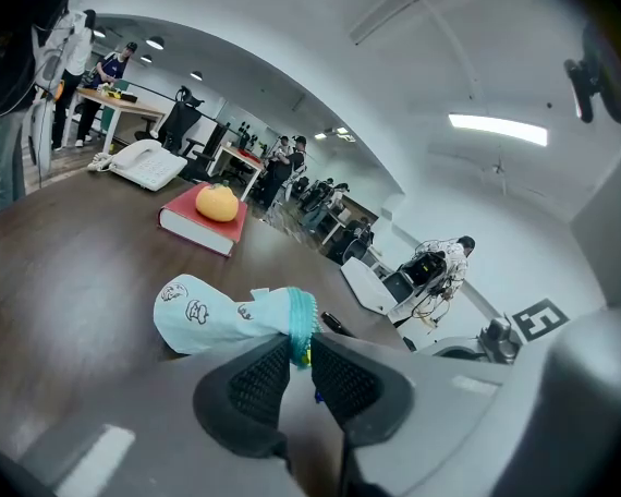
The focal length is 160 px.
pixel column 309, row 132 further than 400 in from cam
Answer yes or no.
no
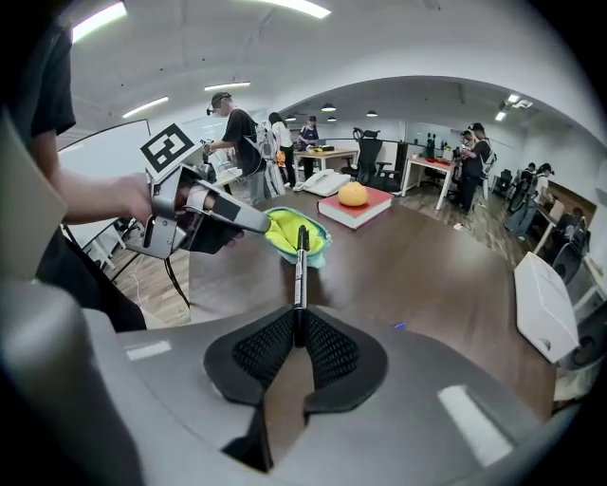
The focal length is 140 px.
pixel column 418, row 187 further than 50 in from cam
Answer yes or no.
yes
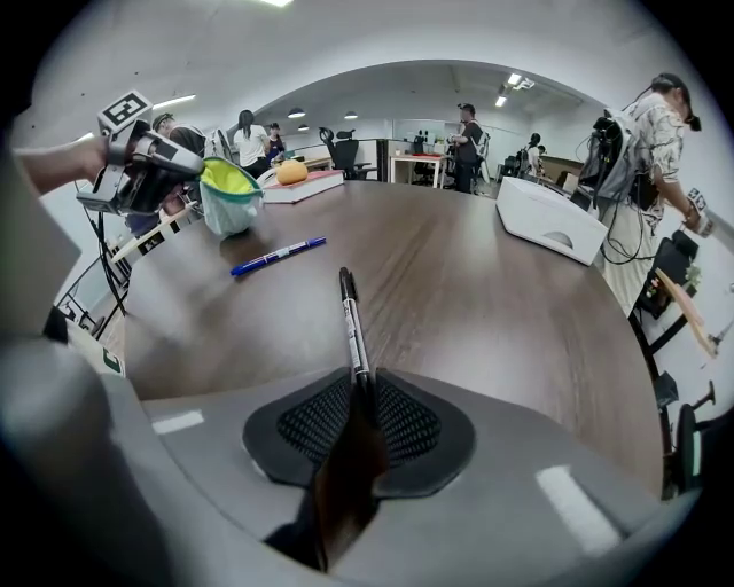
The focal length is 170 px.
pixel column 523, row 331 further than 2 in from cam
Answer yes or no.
yes
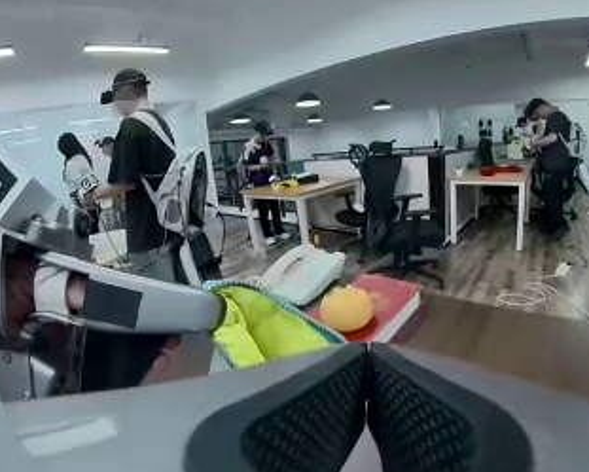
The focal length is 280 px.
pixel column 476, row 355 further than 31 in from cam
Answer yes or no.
no
